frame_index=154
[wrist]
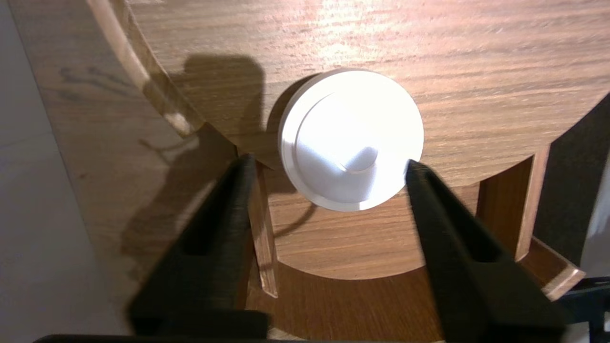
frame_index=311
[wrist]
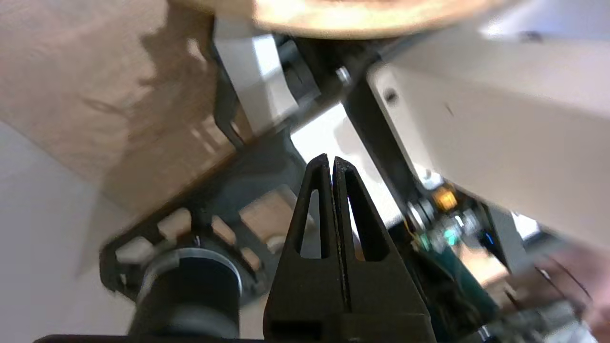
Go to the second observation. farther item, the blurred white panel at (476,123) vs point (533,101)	the blurred white panel at (476,123)
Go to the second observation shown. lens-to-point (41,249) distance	24.2 inches
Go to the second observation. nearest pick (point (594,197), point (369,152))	point (594,197)
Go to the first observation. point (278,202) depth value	13.0 inches
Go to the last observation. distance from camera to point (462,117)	7.9 inches
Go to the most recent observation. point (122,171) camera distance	33.3 inches
